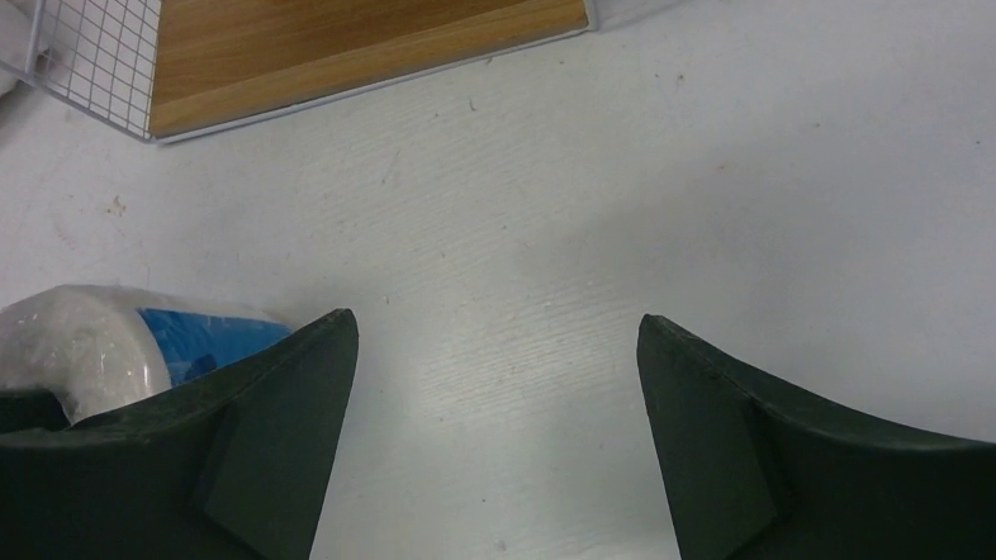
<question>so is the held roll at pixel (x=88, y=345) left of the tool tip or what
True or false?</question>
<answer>true</answer>
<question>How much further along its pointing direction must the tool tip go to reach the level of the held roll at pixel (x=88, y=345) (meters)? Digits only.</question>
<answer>0.023</answer>
